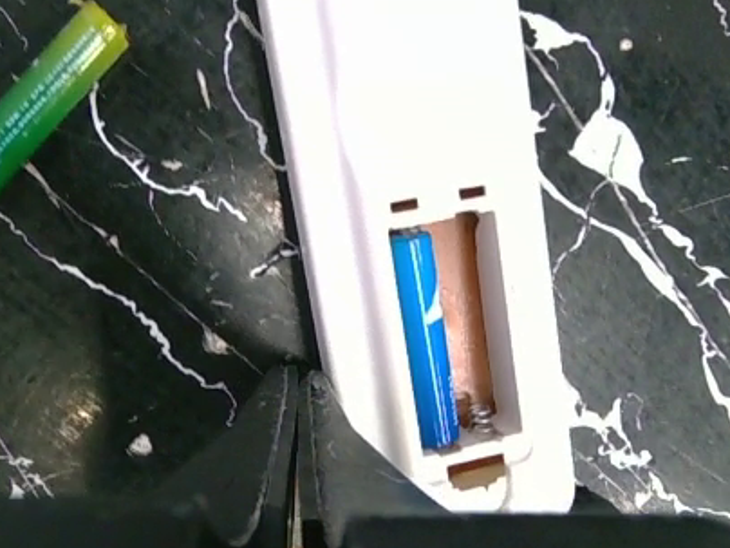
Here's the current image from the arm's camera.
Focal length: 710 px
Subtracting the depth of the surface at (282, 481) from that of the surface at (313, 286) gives 5 cm.
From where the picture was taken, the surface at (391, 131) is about 13 cm away.
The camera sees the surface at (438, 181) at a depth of 14 cm.
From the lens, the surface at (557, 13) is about 16 cm away.
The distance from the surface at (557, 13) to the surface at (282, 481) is 12 cm.
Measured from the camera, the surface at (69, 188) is 14 cm away.
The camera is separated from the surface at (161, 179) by 14 cm.
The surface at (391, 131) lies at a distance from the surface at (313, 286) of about 3 cm.
